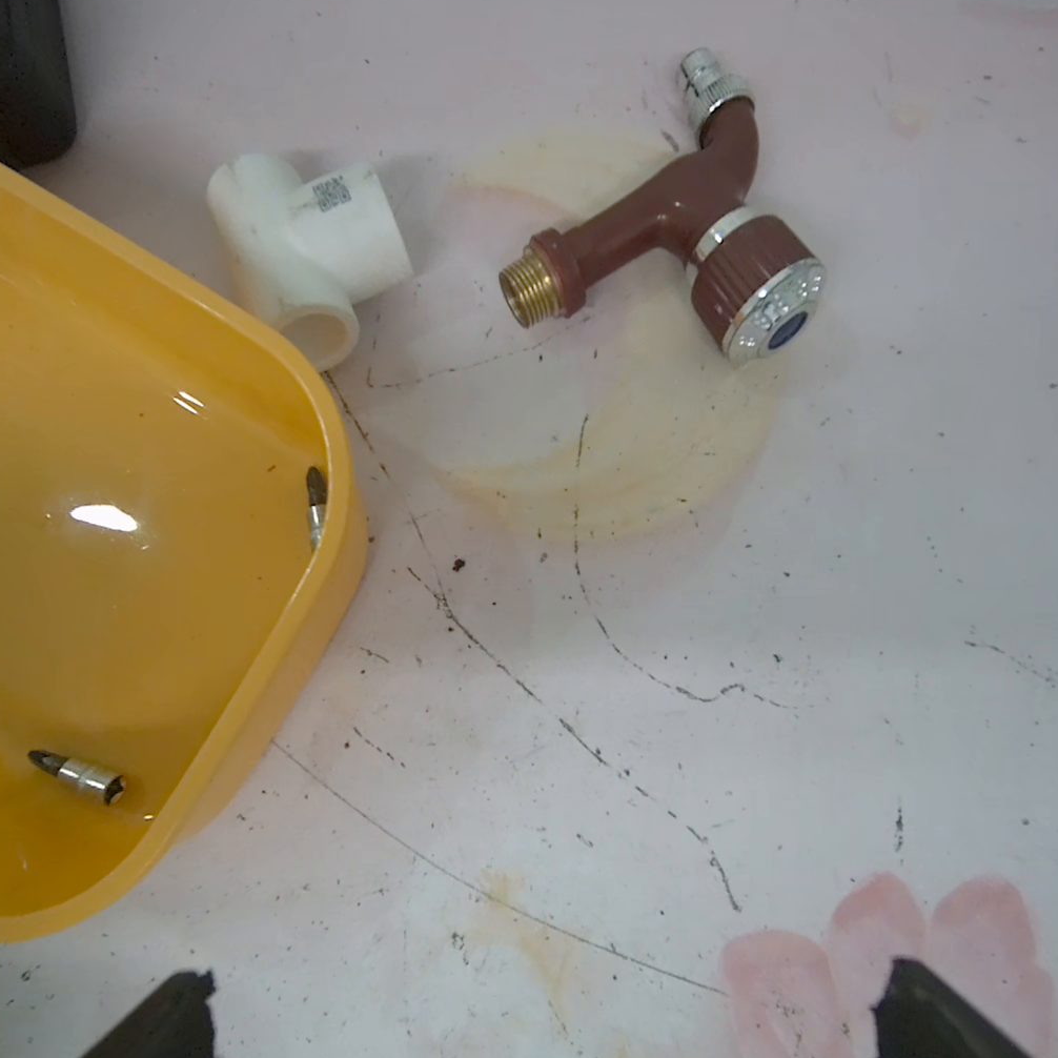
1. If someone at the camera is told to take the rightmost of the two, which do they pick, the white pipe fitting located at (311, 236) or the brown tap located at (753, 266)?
the brown tap
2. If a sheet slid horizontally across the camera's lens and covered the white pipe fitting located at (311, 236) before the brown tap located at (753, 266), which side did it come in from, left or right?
left
